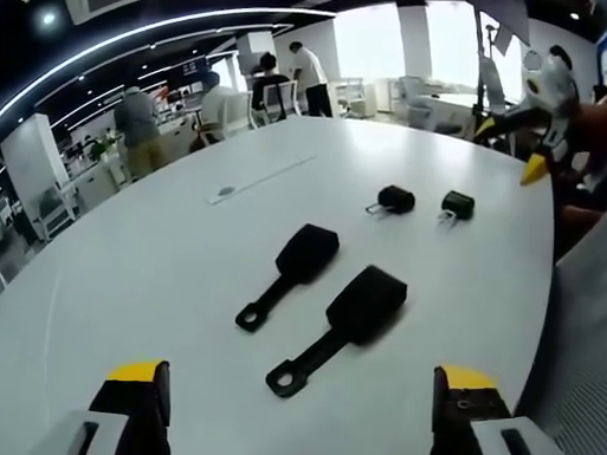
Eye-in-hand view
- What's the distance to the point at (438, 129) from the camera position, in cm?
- approximately 237cm
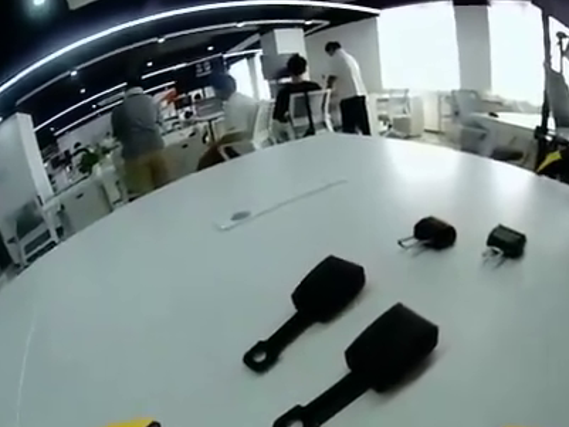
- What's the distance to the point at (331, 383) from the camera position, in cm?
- approximately 22cm
